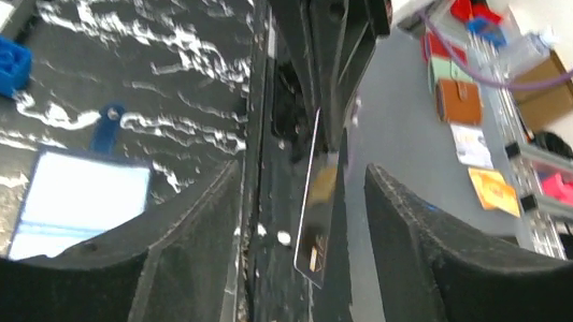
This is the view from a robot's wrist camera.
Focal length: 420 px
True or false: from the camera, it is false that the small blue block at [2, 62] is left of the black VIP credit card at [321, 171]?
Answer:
false
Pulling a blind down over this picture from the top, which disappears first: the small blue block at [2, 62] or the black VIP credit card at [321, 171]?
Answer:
the small blue block
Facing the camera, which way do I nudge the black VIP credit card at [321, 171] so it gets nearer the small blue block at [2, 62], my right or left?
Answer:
right
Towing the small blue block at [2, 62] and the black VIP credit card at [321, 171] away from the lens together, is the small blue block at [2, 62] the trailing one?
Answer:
no
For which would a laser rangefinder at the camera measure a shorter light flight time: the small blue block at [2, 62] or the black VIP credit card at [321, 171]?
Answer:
the black VIP credit card
